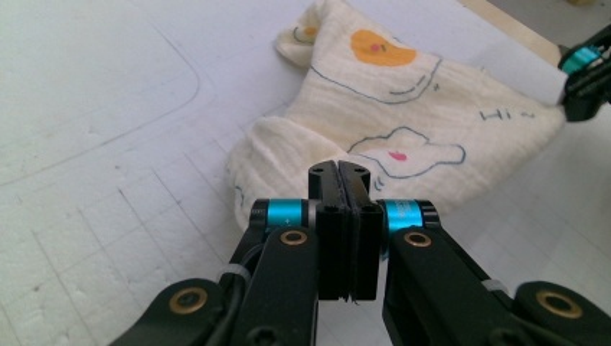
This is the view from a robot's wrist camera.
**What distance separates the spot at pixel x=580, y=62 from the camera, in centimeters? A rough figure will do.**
roughly 17 cm

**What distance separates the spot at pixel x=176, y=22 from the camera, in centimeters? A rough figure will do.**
roughly 24 cm

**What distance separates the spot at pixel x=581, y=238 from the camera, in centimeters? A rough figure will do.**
roughly 22 cm

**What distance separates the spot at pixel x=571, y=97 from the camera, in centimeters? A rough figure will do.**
roughly 17 cm

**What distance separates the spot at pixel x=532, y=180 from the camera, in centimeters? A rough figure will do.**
roughly 24 cm

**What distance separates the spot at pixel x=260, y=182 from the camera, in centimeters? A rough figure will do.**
roughly 16 cm

